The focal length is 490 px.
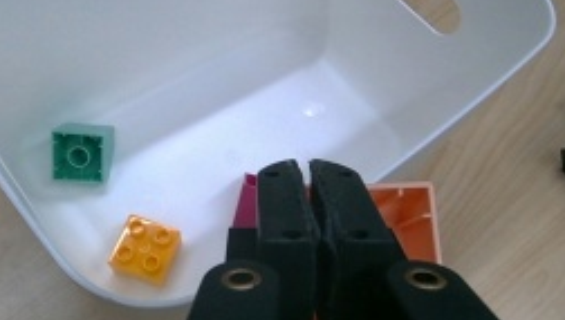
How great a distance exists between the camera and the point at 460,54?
30.2 cm

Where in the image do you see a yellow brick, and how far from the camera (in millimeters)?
(146,247), 278 millimeters

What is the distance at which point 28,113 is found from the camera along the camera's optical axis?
282 mm

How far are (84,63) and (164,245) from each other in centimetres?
12.0

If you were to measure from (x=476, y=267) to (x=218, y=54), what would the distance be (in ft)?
0.779

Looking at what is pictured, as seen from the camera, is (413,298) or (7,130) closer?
(413,298)

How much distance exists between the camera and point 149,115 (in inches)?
13.11

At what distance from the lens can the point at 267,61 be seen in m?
0.378

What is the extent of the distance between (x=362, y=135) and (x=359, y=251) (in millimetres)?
292

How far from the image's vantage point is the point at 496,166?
383mm

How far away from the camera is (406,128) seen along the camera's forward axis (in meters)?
0.356

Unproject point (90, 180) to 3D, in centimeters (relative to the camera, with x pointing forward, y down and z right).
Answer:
(29.3, 1.2, -11.8)

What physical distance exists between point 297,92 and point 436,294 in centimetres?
31.1

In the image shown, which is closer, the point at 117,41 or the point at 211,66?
the point at 117,41

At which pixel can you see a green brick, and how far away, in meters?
(81, 151), 0.294 meters

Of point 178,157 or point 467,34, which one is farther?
point 178,157

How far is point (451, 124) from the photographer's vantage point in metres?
0.195

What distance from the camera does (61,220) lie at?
0.286 metres

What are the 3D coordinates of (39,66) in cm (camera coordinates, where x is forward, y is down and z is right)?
(26.5, -5.3, -13.6)
